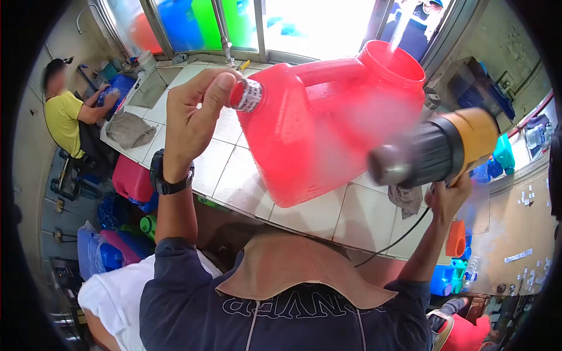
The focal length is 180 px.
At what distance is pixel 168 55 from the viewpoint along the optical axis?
762 millimetres

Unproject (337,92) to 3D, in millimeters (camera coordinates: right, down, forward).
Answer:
(60, -103, 204)

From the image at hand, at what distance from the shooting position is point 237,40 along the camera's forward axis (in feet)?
2.34

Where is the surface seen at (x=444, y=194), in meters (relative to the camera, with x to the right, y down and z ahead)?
(0.229, 0.030, 0.190)

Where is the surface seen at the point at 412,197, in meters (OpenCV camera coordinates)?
(0.442, 0.081, 0.531)

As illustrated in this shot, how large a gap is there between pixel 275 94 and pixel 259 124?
4.0 centimetres

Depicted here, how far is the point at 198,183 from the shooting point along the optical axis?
0.56 m

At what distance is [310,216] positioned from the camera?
532 millimetres

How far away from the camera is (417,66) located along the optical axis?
206 mm

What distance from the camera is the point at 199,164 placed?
573 mm

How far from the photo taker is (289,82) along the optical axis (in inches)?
7.06

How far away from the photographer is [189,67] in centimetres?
77.1

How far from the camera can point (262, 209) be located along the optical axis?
0.53m
